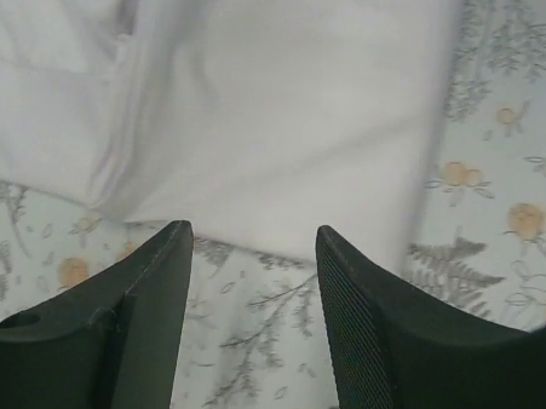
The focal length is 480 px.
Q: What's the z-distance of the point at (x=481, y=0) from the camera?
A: 26.6 cm
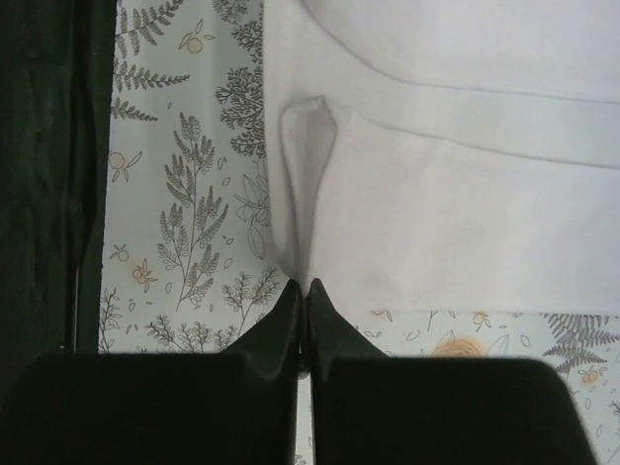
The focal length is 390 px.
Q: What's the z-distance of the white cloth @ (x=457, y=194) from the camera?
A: 24.7 cm
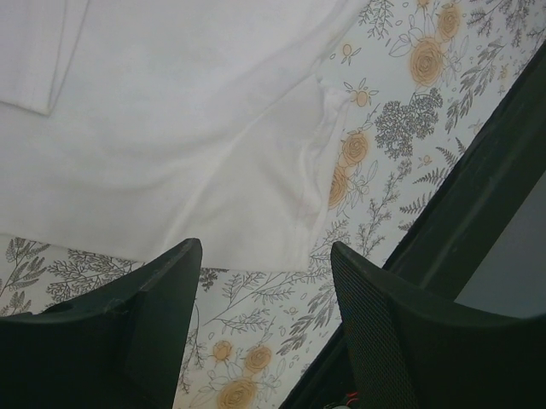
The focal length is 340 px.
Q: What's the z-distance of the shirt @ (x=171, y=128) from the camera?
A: 23.2 cm
